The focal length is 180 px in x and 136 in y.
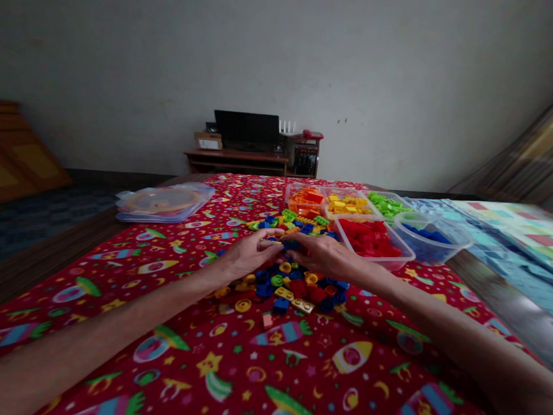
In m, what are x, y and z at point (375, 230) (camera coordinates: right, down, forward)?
(0.213, 0.065, 0.360)

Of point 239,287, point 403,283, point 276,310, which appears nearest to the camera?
point 403,283

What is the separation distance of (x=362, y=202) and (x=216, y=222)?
0.415m

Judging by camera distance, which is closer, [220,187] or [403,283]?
[403,283]

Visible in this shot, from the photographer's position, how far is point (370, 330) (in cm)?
22.3

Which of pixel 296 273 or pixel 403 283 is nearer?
pixel 403 283

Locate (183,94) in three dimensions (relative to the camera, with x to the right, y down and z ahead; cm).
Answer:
(-72.9, -120.1, 166.0)

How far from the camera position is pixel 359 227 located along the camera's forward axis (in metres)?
0.362

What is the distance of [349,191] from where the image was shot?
0.701 metres

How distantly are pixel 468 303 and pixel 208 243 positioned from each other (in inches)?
19.69

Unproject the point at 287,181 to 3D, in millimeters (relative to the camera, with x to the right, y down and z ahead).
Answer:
(54, -153, 808)

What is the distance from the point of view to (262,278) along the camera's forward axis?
298mm

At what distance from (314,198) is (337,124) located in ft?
5.117

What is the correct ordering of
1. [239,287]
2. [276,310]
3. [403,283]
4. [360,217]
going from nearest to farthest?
1. [403,283]
2. [276,310]
3. [239,287]
4. [360,217]

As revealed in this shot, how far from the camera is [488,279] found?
29.3 cm

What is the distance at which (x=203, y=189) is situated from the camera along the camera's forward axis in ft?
1.955

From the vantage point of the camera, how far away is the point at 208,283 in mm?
223

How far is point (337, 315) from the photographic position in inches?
9.60

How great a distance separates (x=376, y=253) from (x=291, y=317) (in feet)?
0.667

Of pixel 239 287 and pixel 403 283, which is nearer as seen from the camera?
pixel 403 283

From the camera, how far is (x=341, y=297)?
0.866ft

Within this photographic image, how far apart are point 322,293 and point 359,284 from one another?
0.086m

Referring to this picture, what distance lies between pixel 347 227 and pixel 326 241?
153mm
